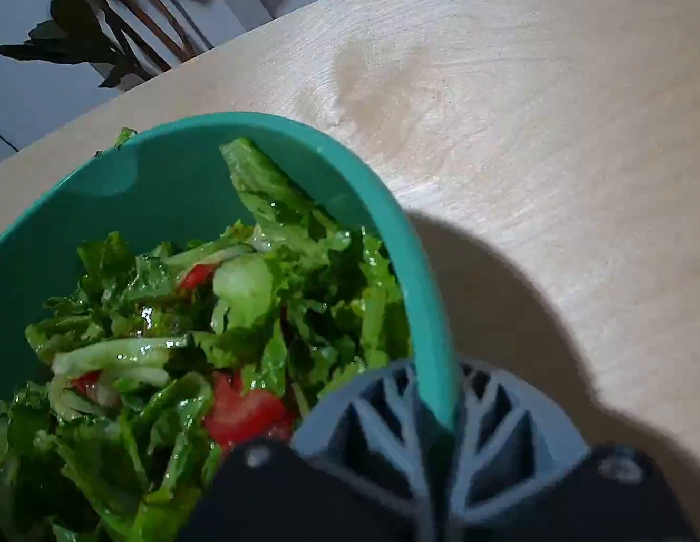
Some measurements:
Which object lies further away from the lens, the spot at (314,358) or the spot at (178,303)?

The spot at (178,303).

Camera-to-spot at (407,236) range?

About 4.2 inches.

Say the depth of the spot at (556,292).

About 6.7 inches.

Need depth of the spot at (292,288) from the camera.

About 5.3 inches.

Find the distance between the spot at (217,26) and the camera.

About 54.9 inches.

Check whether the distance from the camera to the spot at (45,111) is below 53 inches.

No.

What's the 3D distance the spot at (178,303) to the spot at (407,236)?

About 3.5 inches.

